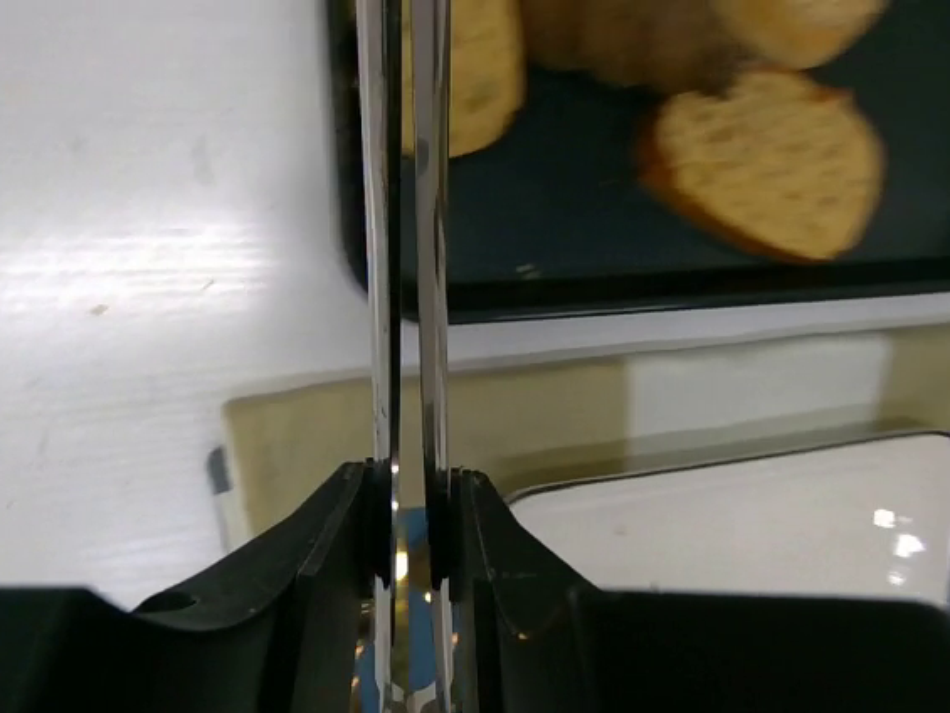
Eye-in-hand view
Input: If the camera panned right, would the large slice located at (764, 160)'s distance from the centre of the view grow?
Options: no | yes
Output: no
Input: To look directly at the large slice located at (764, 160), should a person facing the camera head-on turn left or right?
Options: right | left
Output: left
